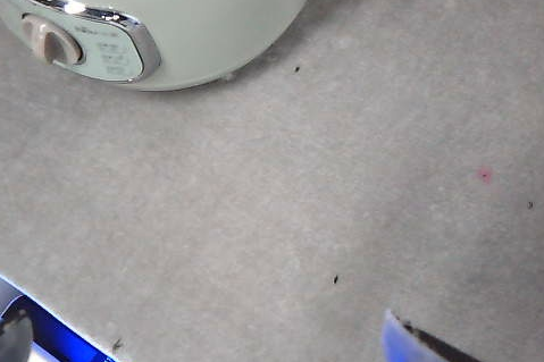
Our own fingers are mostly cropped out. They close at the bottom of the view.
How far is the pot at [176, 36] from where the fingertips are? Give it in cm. That's about 24.5 centimetres.
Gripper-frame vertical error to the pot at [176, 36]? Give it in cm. The gripper should go 6.7 centimetres up.
